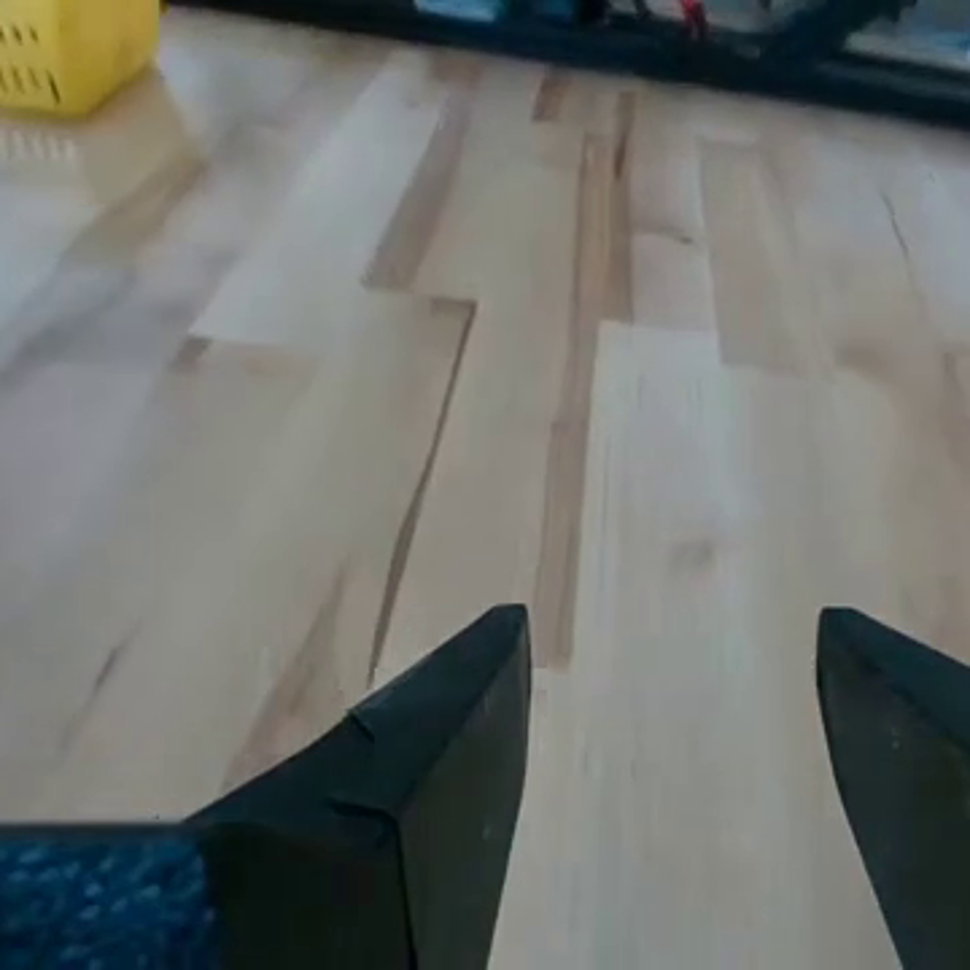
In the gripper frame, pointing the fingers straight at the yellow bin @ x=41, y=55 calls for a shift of 23.9 centimeters left and 10.3 centimeters up.
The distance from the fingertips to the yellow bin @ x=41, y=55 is 39.4 centimeters.
